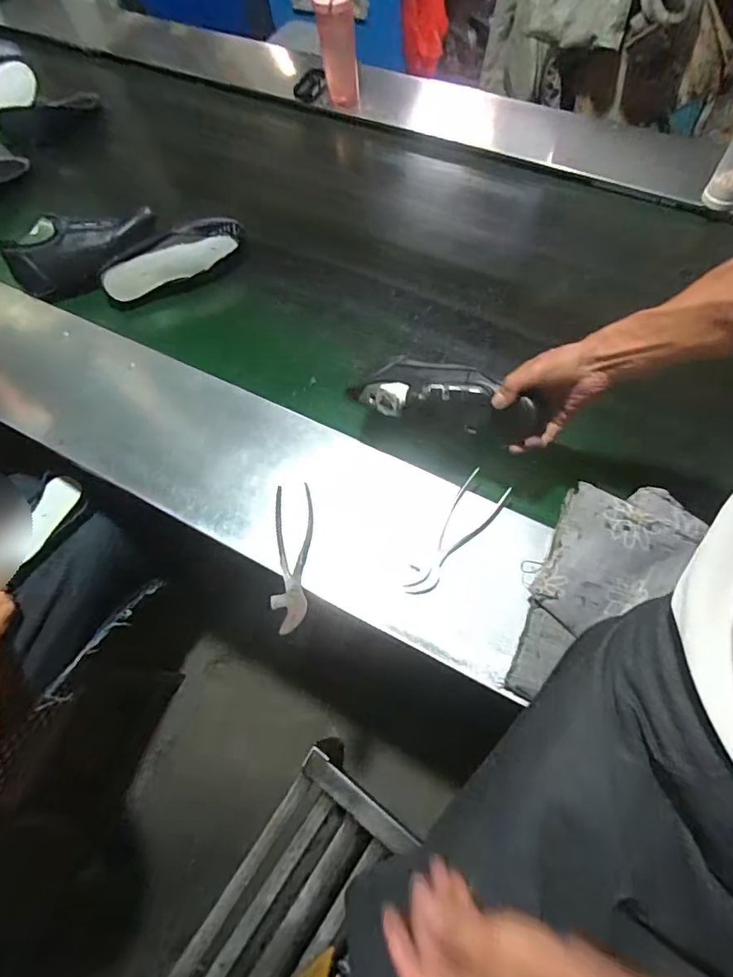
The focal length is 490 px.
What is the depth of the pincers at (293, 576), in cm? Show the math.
Edges: (304, 484), (296, 630)
Physical size ~ 19.5 cm
Apparent size = sqrt((304 - 296)**2 + (630 - 484)**2) = 146 px
Depth = focal length * physical size / apparent size = 490 * 19.5 / 146 = 65.4 cm
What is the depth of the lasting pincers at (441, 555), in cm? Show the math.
Edges: (509, 486), (433, 590)
Physical size ~ 17.1 cm
Apparent size = sqrt((509 - 433)**2 + (590 - 486)**2) = 129 px
Depth = focal length * physical size / apparent size = 490 * 17.1 / 129 = 65.0 cm
